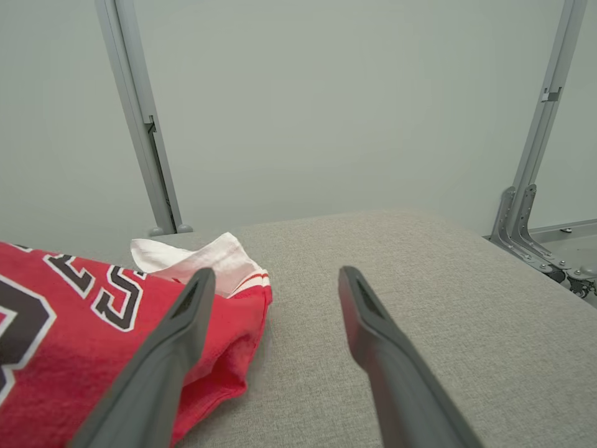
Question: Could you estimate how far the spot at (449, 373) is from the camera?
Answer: It's about 22.9 centimeters away.

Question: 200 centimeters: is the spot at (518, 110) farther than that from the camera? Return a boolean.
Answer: False

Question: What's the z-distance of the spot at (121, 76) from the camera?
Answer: It's about 60.7 centimeters away.

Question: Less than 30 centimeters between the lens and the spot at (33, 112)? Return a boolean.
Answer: False

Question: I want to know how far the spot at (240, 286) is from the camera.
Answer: Somewhere near 25.4 centimeters.

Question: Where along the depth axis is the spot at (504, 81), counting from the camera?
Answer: I'd estimate 81.3 centimeters.

